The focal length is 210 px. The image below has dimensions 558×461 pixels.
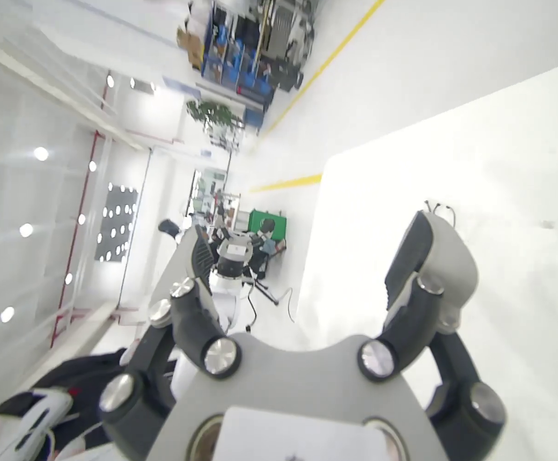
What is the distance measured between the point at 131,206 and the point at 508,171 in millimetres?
8292

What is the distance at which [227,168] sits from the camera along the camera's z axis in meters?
7.235

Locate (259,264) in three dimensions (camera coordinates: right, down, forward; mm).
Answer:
(-218, 404, 2635)

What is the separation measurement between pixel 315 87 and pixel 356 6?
0.828 m

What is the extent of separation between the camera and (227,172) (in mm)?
7076

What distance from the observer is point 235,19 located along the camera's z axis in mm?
3644

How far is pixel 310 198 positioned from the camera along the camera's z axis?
2202 millimetres

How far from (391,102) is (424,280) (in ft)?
5.379

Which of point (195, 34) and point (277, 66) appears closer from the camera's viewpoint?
point (277, 66)

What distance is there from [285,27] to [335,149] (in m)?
2.996

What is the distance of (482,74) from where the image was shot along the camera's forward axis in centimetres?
76.0

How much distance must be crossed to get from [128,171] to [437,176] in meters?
8.284

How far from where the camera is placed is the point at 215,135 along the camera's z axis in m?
6.354

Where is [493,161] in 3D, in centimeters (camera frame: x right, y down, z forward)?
(28.4, -9.1, 23.4)

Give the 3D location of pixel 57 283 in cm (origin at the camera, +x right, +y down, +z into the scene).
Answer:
(-603.3, 138.1, 655.6)

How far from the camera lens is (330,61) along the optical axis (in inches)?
85.24

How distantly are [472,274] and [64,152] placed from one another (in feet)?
27.467

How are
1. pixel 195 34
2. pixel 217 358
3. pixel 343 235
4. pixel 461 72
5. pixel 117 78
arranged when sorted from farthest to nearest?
pixel 117 78 → pixel 195 34 → pixel 461 72 → pixel 343 235 → pixel 217 358

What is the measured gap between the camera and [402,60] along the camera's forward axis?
1181 mm

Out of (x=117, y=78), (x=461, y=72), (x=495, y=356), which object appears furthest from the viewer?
(x=117, y=78)

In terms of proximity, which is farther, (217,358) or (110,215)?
(110,215)

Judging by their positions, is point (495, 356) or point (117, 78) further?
point (117, 78)

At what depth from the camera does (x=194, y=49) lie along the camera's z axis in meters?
4.079
